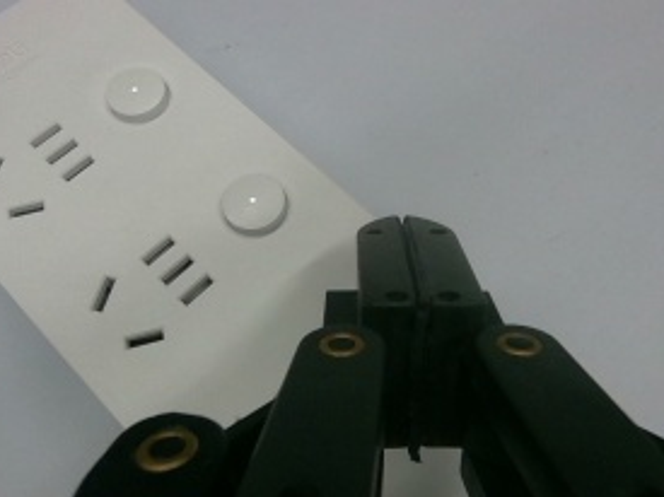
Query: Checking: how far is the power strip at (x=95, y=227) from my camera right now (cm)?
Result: Close to 12 centimetres.
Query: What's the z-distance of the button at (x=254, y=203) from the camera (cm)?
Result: Close to 12 centimetres.
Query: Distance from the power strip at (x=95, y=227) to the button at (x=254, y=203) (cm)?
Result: 4 centimetres or so.
